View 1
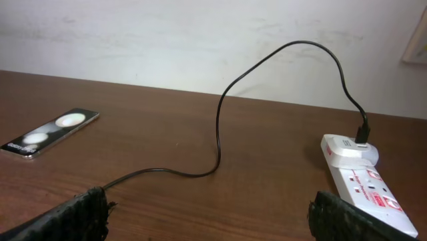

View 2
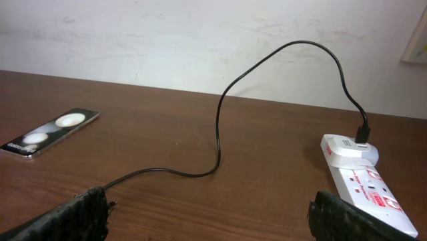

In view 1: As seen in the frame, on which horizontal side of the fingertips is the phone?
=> left
